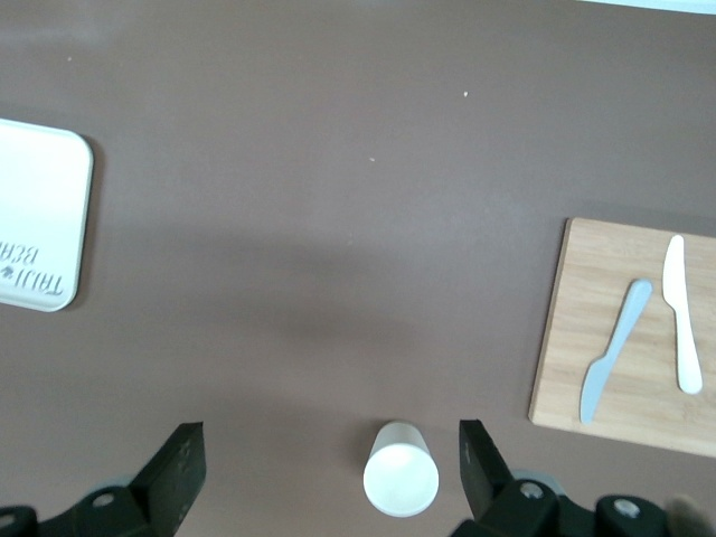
offset to the cup, gripper frame = Right by 5.6 cm, down by 19.2 cm, forward by 26.5 cm.
